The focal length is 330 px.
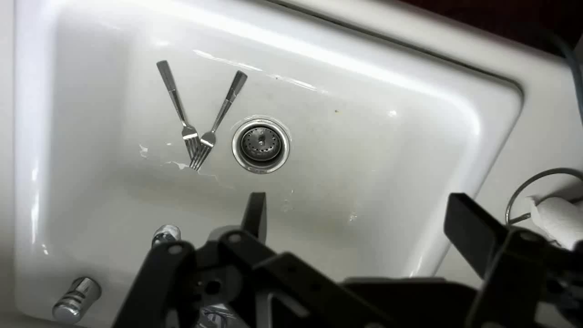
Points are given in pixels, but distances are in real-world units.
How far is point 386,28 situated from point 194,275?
1.315 ft

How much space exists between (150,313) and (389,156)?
0.56m

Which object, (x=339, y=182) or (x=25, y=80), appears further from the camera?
(x=339, y=182)

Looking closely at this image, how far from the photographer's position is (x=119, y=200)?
641 millimetres

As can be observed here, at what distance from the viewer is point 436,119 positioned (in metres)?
0.49

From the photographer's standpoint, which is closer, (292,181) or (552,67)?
(552,67)

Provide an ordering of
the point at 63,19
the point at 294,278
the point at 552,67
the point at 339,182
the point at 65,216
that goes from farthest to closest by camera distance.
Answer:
the point at 339,182 > the point at 65,216 > the point at 552,67 > the point at 63,19 > the point at 294,278

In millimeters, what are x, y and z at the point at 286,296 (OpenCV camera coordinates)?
(-2, 33, 84)

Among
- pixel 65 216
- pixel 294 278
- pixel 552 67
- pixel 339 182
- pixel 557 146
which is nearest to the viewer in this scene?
pixel 294 278

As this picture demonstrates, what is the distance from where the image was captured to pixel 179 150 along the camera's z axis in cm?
65.9

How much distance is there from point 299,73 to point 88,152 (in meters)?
0.38

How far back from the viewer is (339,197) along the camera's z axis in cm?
67.2

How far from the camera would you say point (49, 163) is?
1.517 ft

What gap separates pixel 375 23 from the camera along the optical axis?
41.7 cm

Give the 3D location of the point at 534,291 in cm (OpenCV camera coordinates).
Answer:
(6.0, 3.1, 8.4)

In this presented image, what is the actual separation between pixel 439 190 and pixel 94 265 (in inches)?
21.87

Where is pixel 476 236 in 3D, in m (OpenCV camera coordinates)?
(0.072, 0.028, 0.133)

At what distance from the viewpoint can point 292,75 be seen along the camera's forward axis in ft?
1.98

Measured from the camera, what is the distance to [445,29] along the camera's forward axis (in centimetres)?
42.0

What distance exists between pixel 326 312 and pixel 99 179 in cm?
63.2

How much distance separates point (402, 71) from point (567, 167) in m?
0.29

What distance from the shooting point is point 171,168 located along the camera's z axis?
670 mm
